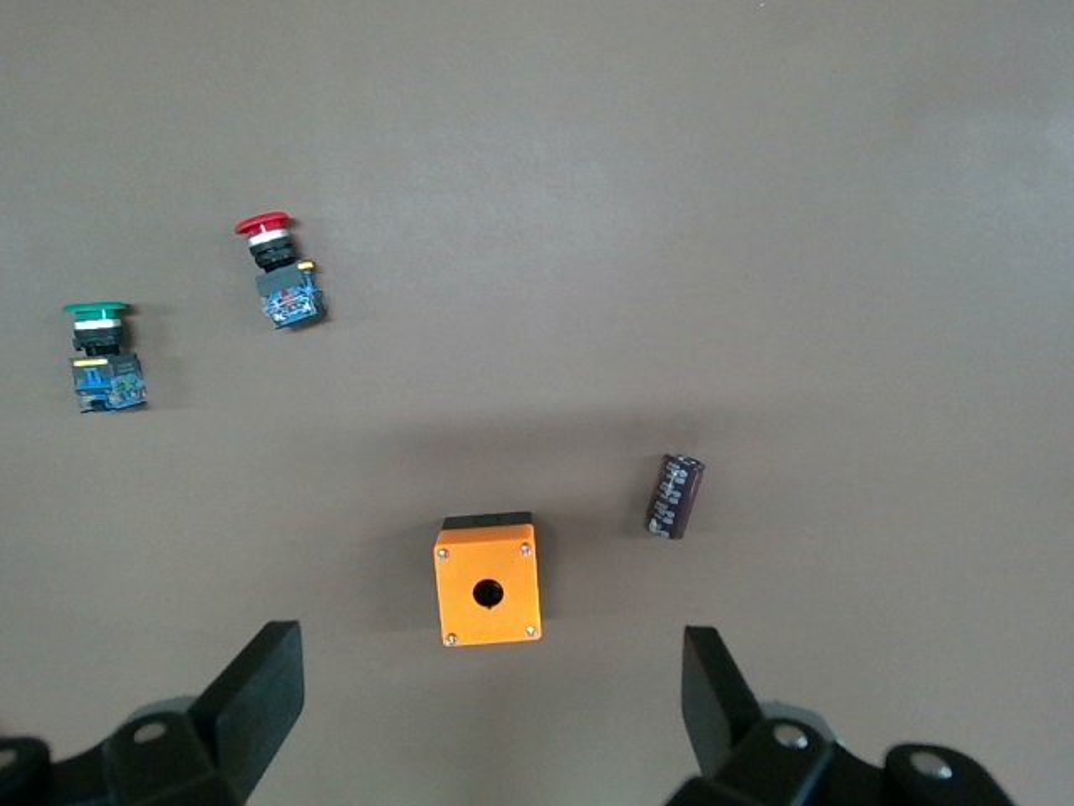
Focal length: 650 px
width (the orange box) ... 71 millimetres.
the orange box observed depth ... 465 millimetres.
